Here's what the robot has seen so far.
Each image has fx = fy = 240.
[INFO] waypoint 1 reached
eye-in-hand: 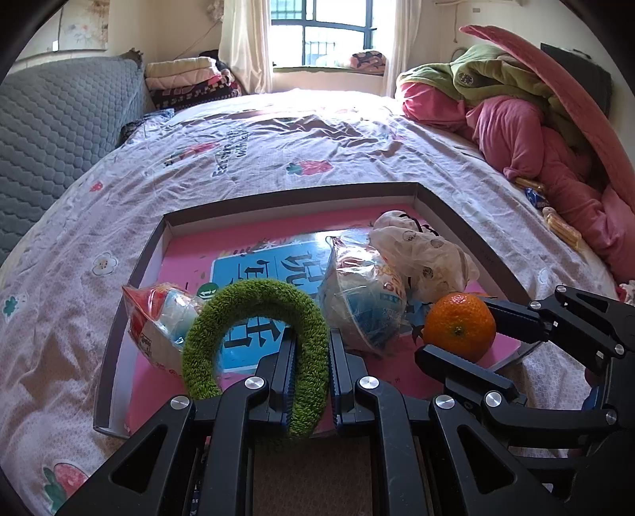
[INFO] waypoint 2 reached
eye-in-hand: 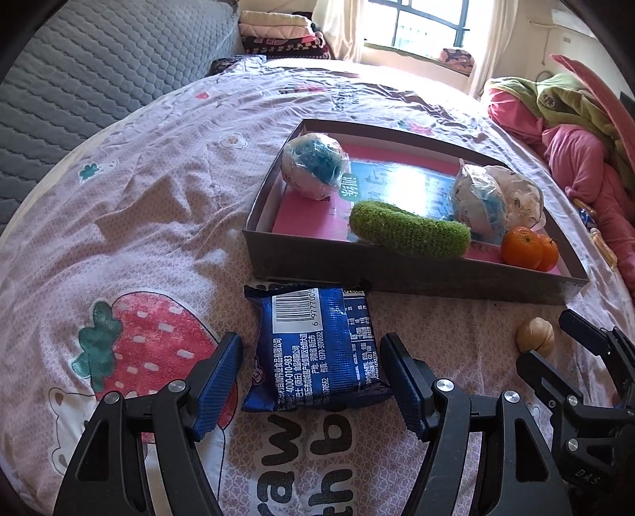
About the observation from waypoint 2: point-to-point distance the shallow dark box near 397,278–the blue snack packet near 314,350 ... 0.069m.
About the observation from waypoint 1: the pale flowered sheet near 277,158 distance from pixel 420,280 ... 0.333m.
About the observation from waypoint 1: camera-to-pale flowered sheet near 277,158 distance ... 0.381m.
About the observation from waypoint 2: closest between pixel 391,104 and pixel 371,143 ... Pixel 371,143.
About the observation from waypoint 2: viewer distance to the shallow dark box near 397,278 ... 0.136m.
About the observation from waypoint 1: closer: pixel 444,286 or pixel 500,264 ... Pixel 444,286.
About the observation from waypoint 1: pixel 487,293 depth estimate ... 0.175m.
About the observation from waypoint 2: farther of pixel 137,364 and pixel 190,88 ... Pixel 190,88.
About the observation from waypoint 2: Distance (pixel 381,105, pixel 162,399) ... 0.567m.
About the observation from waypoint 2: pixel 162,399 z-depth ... 0.062m.
